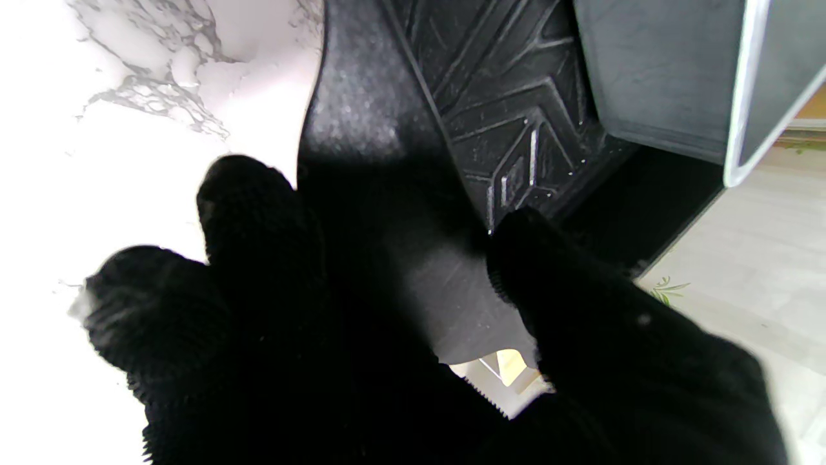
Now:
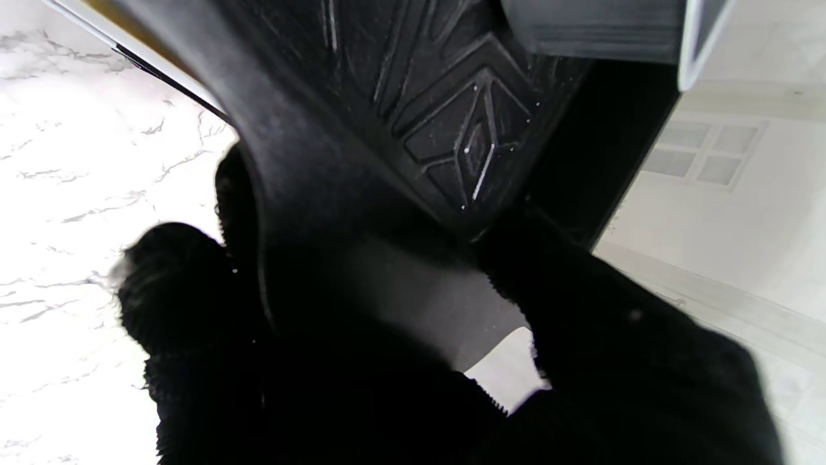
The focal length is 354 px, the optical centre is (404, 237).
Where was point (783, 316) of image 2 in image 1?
out of view
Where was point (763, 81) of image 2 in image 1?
[739, 312]
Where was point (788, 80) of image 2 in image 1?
[757, 317]
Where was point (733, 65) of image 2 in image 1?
[719, 292]
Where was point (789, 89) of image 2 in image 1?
[757, 324]
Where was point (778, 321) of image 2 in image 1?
out of view
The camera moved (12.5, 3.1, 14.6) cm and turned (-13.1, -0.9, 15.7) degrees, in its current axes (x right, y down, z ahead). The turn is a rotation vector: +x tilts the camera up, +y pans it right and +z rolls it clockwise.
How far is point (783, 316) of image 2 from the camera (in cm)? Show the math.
Match in image 1: out of view, so can't triangulate
Depth by eye ≈ 38.1 cm
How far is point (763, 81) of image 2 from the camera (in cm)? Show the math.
Match in image 1: (739, 312)
Lens distortion: too large to triangulate
Depth by eye ≈ 45.2 cm
